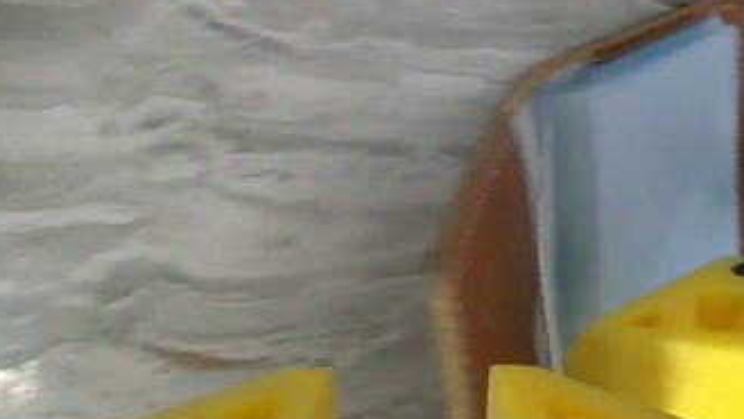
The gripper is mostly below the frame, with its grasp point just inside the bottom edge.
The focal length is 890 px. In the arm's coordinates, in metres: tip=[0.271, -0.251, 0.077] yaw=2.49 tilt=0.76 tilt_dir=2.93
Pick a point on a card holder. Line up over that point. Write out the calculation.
Card holder: pixel (636, 159)
Going straight down, the gripper lands at: (146, 253)
Gap right in the picture ≈ 0.109 m
Gap up in the picture ≈ 0.001 m
Picture right, in the arm's axes = (cos(yaw), sin(yaw)) = (cos(2.49), sin(2.49)) = (-0.795, 0.606)
Picture up, in the arm's axes = (-sin(yaw), cos(yaw)) = (-0.606, -0.795)
Move = gap right × picture right + gap up × picture up = 0.109 × (-0.795, 0.606) + 0.001 × (-0.606, -0.795) = (-0.087, 0.065) m
Target = tip + move = (0.271, -0.251) + (-0.087, 0.065) = (0.184, -0.186) m
Distance to move = √((-0.087)² + 0.065²) = 0.109 m
Lined up to begin with (within 0.02 m)? 0.109 ≥ 0.02, so no
